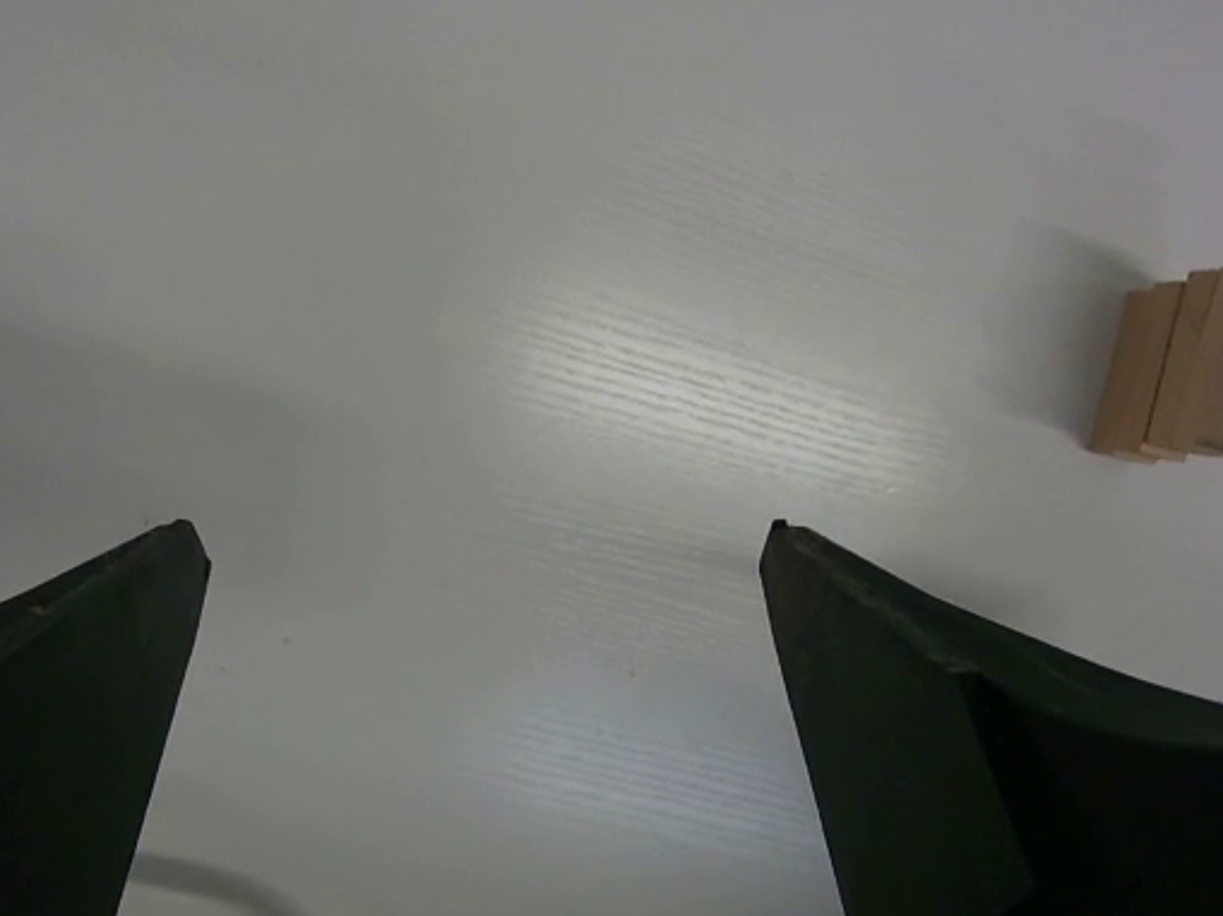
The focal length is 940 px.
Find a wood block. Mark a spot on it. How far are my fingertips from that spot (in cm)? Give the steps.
Where the fingertips would meet: pixel (478, 544), depth ≈ 14.9 cm
Wood block: pixel (1149, 311), depth ≈ 40.6 cm
Ahead = object depth - fingertip depth = 40.6 - 14.9 = 25.7 cm
Right of the fingertips ≈ 28.0 cm
Down from the fingertips ≈ -6.9 cm
Total distance = √(ahead² + right² + down²) = √(25.7² + 28.0² + (-6.9)²) = 38.6 cm
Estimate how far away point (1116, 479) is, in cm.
42.7
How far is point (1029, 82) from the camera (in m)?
0.403
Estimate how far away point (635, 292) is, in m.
0.377
